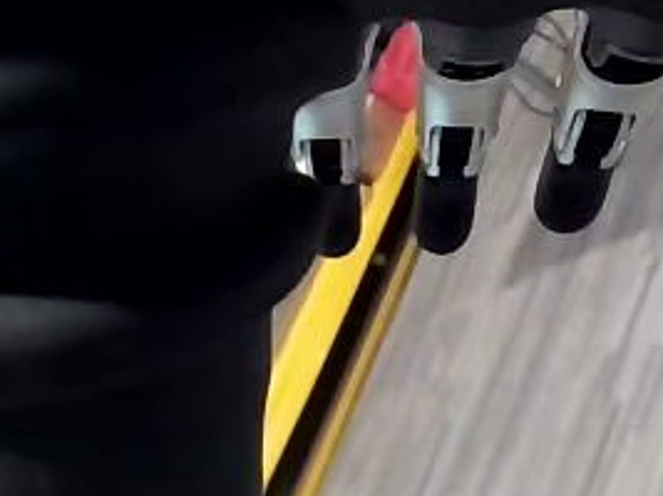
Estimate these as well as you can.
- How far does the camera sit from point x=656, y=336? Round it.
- 1.20 metres
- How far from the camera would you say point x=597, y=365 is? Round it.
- 1.30 metres
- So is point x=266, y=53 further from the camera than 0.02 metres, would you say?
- Yes
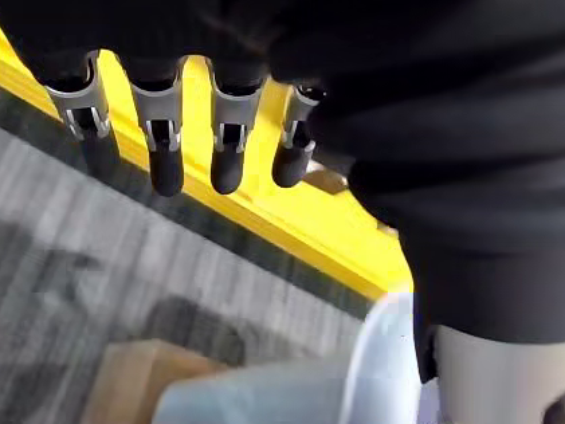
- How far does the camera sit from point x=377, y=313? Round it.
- 0.19 metres
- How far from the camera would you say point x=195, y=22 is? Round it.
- 0.07 metres
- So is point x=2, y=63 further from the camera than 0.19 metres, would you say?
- Yes
